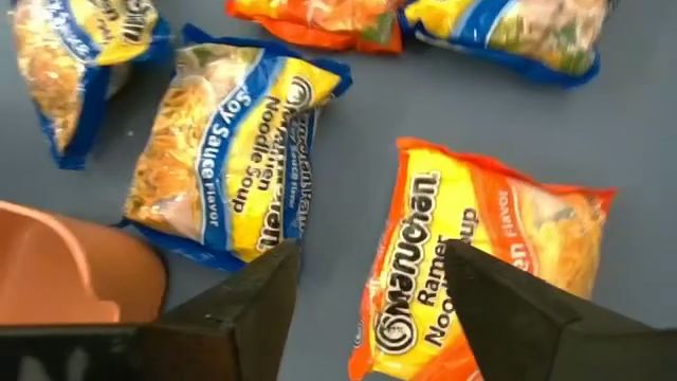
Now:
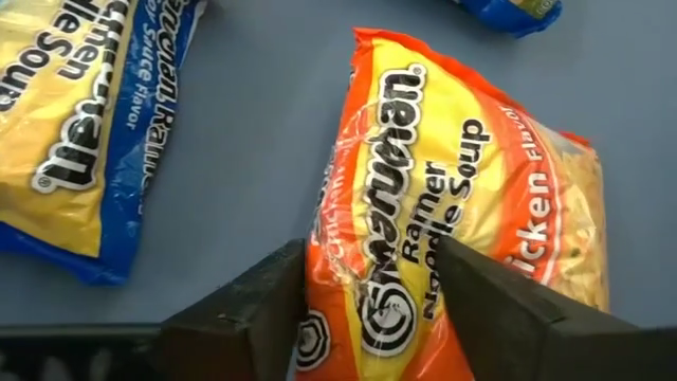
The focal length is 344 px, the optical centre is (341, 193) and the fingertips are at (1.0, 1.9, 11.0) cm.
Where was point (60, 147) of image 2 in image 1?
[265, 229]
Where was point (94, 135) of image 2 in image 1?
[278, 222]
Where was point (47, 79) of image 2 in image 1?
[253, 193]
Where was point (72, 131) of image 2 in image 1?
[269, 221]
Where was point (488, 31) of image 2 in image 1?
[540, 84]
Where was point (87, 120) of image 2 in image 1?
[274, 214]
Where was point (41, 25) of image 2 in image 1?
[246, 162]
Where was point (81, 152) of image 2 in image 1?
[274, 231]
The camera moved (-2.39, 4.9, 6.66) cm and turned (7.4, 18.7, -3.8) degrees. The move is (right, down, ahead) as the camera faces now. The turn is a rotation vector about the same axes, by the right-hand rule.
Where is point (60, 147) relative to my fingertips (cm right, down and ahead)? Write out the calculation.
In image 1: (265, 229)
Lens distortion: small
With the camera's turn undone = (265, 229) rotated by (-7.4, -18.7, 3.8) degrees = (125, 274)
Disparity in y = 274 − 147 = 127 px
Pixels from centre = 274 − 193 = 81 px
Depth = (focal length × move down − pixels from centre × move ahead) ÷ disparity = (344 × 4.9 − 81 × 6.66) ÷ 127 = (1685.6 − 539.46) ÷ 127 = 1146.14 ÷ 127 = 9.0 cm
Right of the camera = (x − centre x) × depth ÷ focal length = (60 − 341) × 9.0 ÷ 344 = -7.4 cm
Down from the camera = (y − centre y) × depth ÷ focal length = (147 − 193) × 9.0 ÷ 344 = -1.2 cm
Offset = (right, down, depth) − fingertips = (-7.4, -1.2, 9.0) − (1.0, 1.9, 11.0) = (-8.4, -3.1, -2.0) cm
Between the fingers? no
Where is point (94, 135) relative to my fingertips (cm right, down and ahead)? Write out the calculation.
In image 1: (278, 222)
Lens distortion: small
With the camera's turn undone = (278, 222) rotated by (-7.4, -18.7, 3.8) degrees = (143, 266)
Disparity in y = 266 − 135 = 131 px
Pixels from centre = 266 − 193 = 73 px
Depth = (focal length × move down − pixels from centre × move ahead) ÷ disparity = (344 × 4.9 − 73 × 6.66) ÷ 131 = (1685.6 − 486.18) ÷ 131 = 1199.42 ÷ 131 = 9.2 cm
Right of the camera = (x − centre x) × depth ÷ focal length = (94 − 341) × 9.2 ÷ 344 = -6.6 cm
Down from the camera = (y − centre y) × depth ÷ focal length = (135 − 193) × 9.2 ÷ 344 = -1.6 cm
Offset = (right, down, depth) − fingertips = (-6.6, -1.6, 9.2) − (1.0, 1.9, 11.0) = (-7.6, -3.5, -1.8) cm
Between the fingers? no
